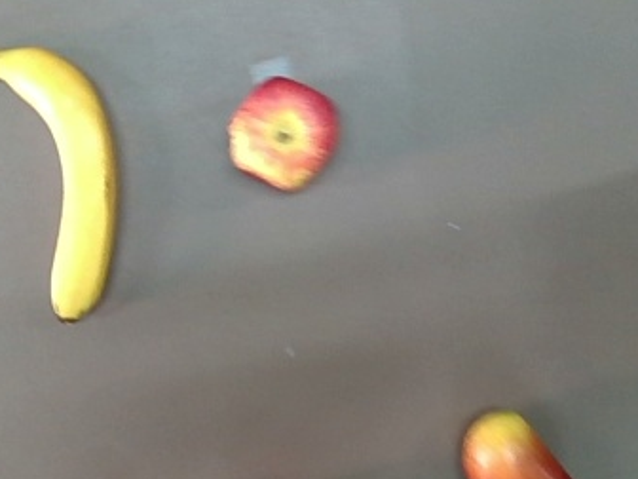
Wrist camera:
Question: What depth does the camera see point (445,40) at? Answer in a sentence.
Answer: From the lens, point (445,40) is about 519 mm away.

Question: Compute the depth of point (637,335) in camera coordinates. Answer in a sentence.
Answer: Looking through the camera, point (637,335) is about 559 mm away.

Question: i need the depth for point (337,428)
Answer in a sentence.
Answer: In camera coordinates, point (337,428) has a depth of 549 mm.

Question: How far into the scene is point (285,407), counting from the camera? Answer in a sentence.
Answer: The photo places point (285,407) at a depth of 544 mm.

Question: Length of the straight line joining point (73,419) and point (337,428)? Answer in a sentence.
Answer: The real-world distance between point (73,419) and point (337,428) is approximately 200 mm.

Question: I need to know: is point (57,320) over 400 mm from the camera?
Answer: Yep.

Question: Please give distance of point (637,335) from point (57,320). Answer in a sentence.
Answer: Point (637,335) and point (57,320) sit about 427 mm from each other.

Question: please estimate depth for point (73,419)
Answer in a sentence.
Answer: From the viewpoint of this photo, point (73,419) is 532 mm away.

